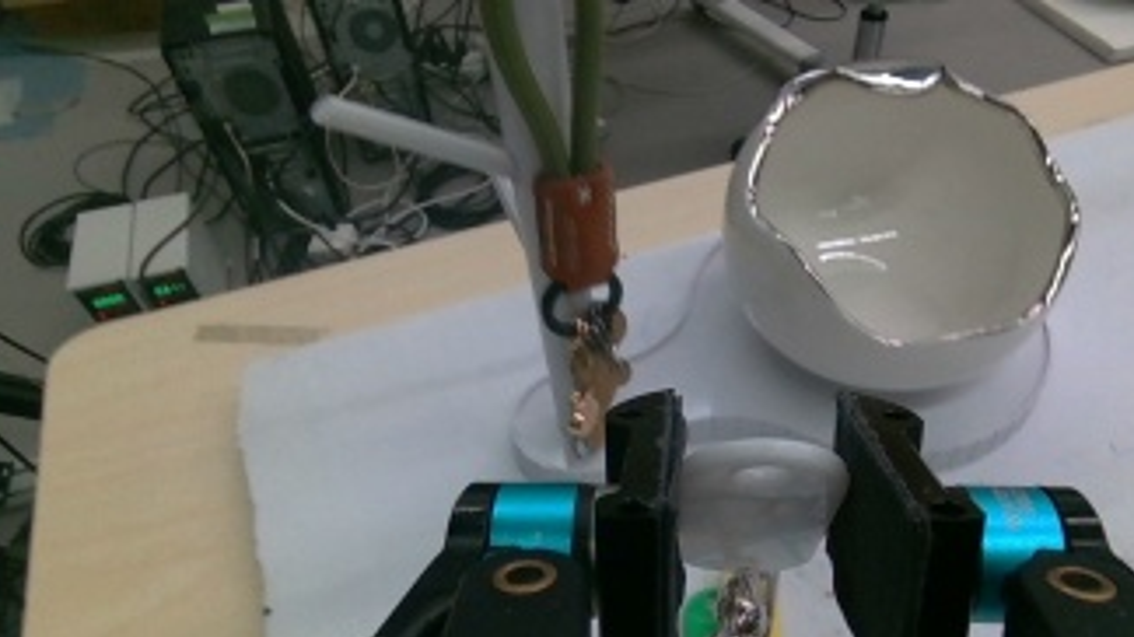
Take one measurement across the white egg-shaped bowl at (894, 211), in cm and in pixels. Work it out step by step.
Real size ≈ 13.2 cm
Opposite edges: (823, 375), (968, 84)
Size in pixels = sqrt((968 - 823)^2 + (375 - 84)^2) = 325 px
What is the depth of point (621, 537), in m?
0.076
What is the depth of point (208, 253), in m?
1.242
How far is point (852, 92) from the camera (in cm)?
29.0
